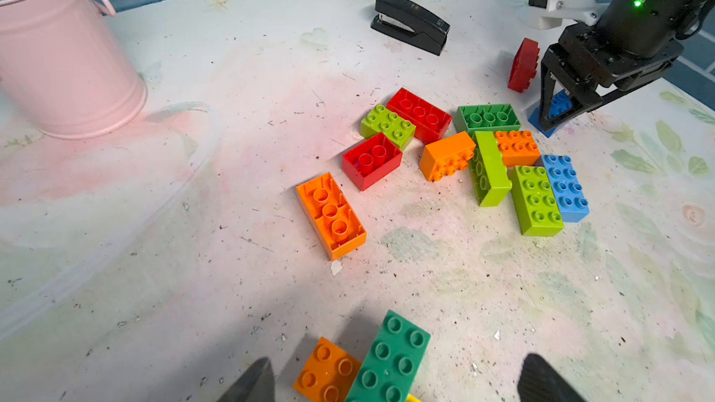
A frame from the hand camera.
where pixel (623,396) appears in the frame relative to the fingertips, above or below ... Below
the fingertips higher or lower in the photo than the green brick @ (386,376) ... Higher
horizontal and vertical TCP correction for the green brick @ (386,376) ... Left 0.3 inches; down 3.9 inches
